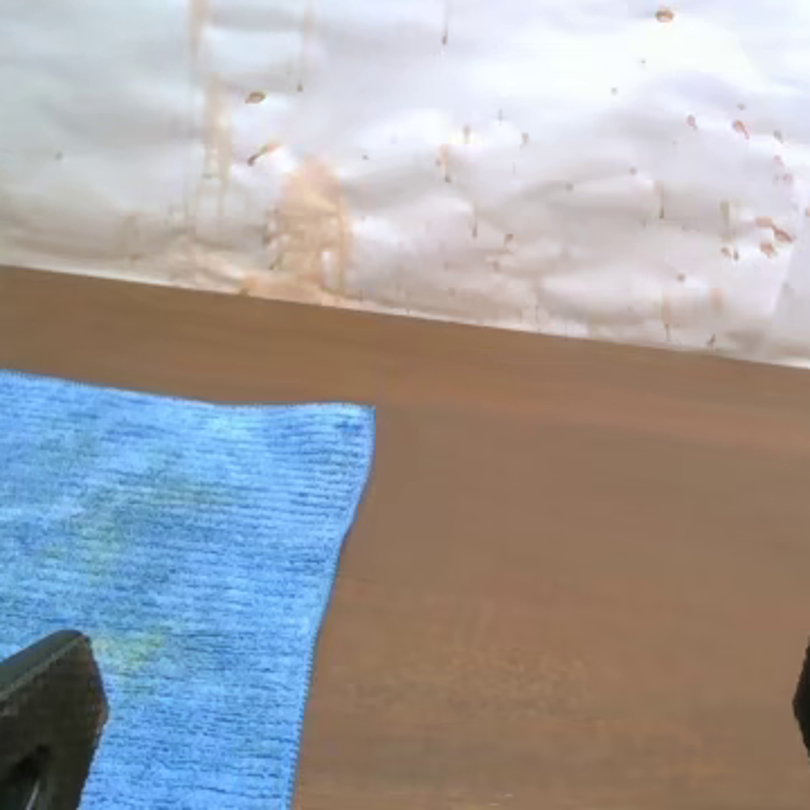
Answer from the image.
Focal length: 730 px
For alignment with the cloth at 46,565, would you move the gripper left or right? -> left
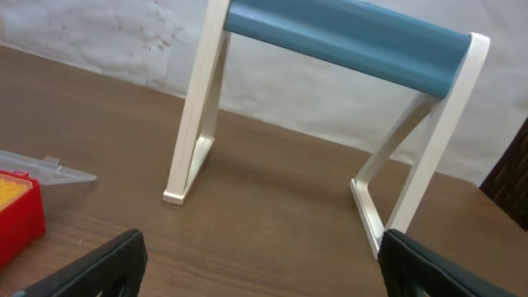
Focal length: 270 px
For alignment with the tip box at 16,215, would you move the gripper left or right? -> left
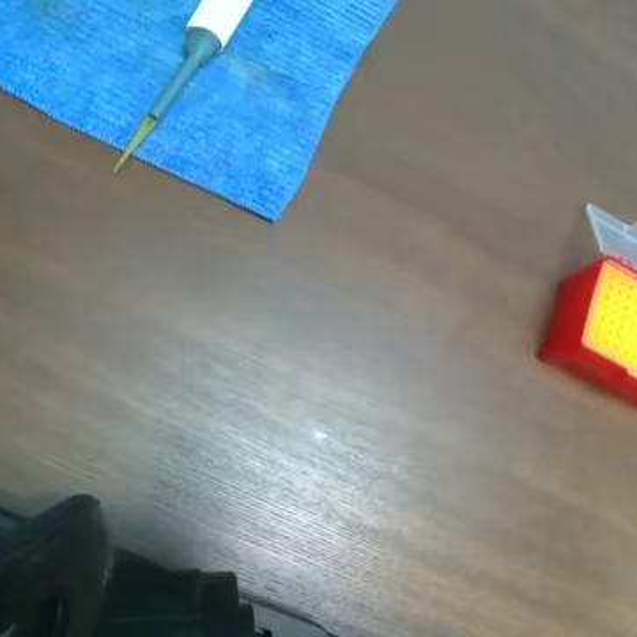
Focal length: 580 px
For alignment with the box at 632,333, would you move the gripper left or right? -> right
